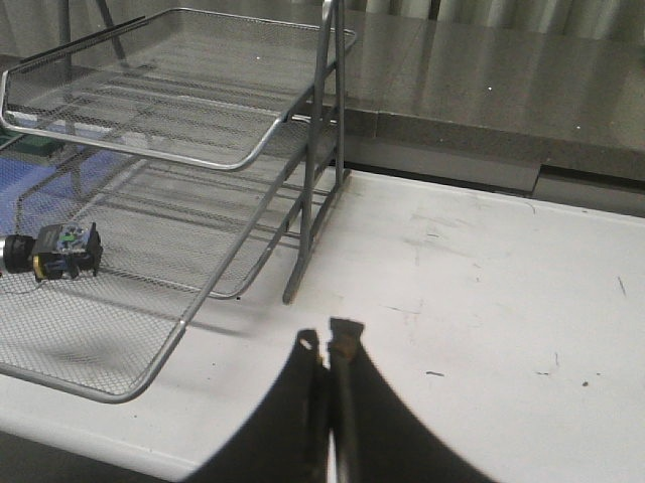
Query: Pick the farther one: the point at (607,434) or the point at (429,458). Answer in a sentence.
Result: The more distant is the point at (607,434).
Query: In this image, which is closer: the point at (417,140) or the point at (343,88)? Tell me briefly.
Result: The point at (343,88).
Query: Camera-to-point at (254,126) range? Tell me briefly.
Result: Approximately 0.436 m.
Query: What distance separates the point at (588,208) from the camera? Tell me briefly.
Result: Roughly 0.669 m.
Query: i need the depth for the point at (500,110)
Answer in a sentence.
Result: It's roughly 0.684 m from the lens.
Query: If you measured straight from the point at (254,126) to the point at (343,88) with a ruler, what would you get? Tell me briefly.
Result: 0.147 m or so.
